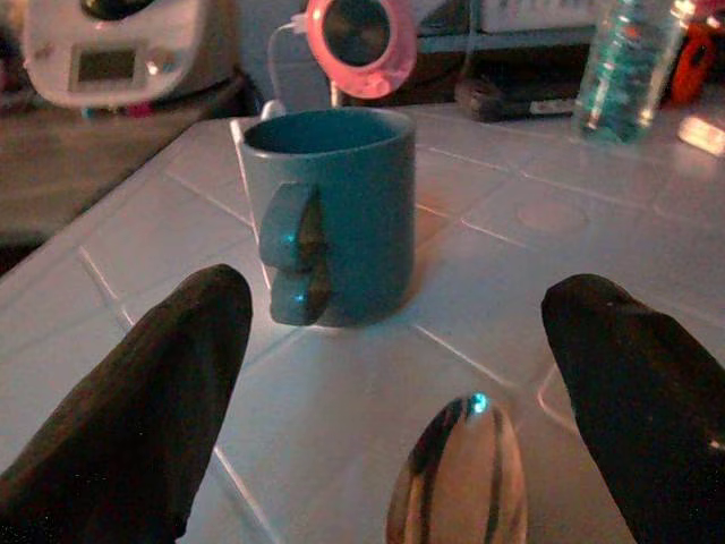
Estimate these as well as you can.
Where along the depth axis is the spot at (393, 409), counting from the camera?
17.8 cm
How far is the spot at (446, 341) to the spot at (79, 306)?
20.9 cm
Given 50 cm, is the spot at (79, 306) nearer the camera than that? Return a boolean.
True
